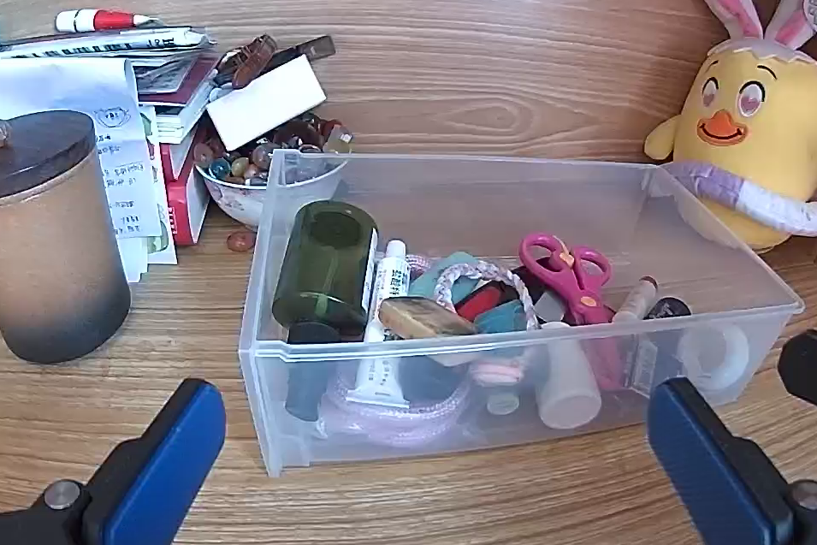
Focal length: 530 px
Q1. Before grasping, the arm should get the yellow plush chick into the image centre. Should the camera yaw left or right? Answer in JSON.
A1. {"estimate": "right"}

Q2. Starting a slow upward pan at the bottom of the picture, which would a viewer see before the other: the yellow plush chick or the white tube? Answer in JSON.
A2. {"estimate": "the white tube"}

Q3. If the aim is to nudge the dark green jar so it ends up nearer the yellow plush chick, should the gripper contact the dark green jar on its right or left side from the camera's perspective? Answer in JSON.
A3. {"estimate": "left"}

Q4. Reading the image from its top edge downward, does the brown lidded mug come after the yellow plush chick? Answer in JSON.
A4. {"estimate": "yes"}

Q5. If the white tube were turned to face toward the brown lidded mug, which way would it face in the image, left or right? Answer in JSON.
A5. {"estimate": "left"}

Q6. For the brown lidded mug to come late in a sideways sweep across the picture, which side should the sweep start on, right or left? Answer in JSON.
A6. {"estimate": "right"}

